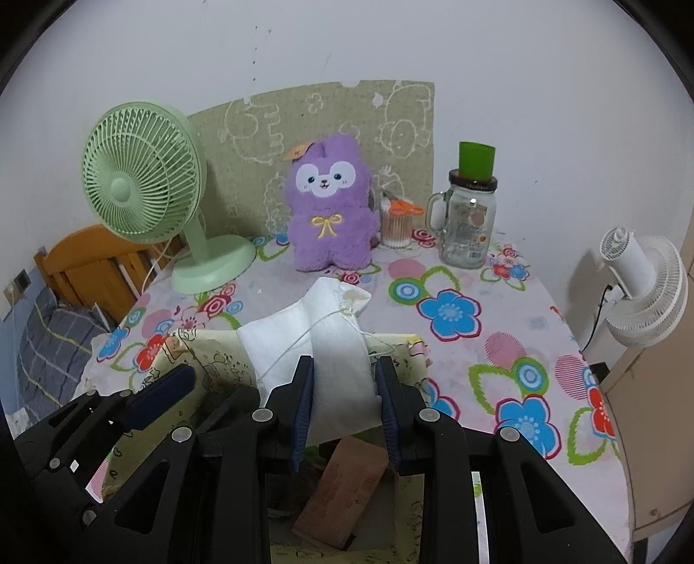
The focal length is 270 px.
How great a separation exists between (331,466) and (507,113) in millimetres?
565

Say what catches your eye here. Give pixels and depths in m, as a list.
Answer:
- white drawstring cloth pouch (330, 343): 0.123 m

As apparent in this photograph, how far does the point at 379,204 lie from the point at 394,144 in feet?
0.373

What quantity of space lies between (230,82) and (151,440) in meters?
0.521

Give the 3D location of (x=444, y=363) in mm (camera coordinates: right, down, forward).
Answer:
(104, 69, 259)

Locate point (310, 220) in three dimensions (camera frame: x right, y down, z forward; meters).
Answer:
(-0.049, -0.110, 0.369)

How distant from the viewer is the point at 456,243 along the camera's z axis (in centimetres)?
35.6

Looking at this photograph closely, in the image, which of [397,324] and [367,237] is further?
[367,237]

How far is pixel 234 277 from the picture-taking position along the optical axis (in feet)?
1.355

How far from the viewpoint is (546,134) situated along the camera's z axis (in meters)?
0.330

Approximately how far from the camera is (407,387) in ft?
0.312

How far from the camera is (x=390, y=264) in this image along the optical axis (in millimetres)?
401

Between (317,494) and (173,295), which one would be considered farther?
(173,295)

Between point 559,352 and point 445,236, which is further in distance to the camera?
point 445,236

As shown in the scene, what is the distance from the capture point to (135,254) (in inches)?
20.89

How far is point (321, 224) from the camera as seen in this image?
367 mm

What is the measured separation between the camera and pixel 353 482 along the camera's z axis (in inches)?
5.96

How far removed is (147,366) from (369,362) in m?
0.321
